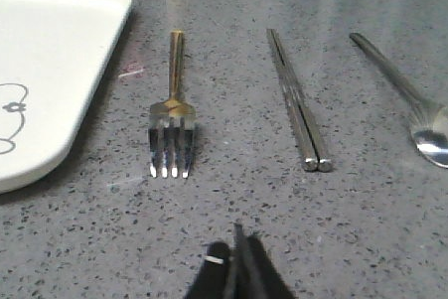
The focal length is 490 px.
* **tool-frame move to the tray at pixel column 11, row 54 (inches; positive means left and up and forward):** [5.8, 0.5, 8.9]
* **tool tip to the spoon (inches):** 7.8
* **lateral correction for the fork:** left
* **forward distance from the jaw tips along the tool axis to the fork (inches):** 5.3
